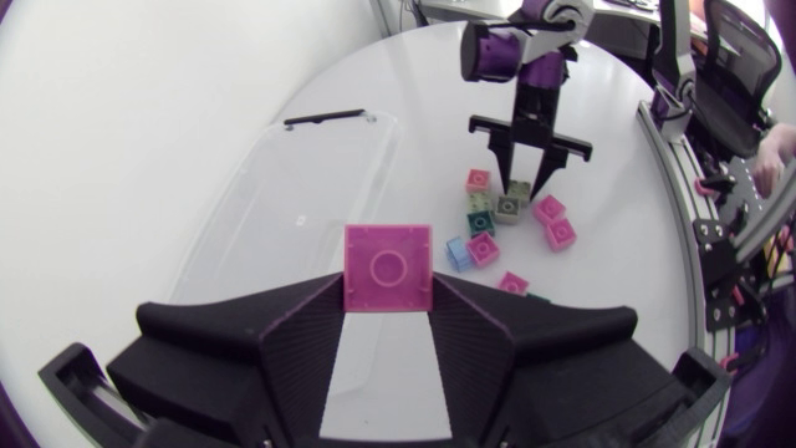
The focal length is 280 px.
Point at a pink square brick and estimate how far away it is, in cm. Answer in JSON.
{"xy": [388, 249], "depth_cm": 9.7}
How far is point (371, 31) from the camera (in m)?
1.226
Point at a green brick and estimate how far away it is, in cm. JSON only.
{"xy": [479, 219], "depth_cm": 34.5}
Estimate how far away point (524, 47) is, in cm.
23.4
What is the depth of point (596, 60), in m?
0.509
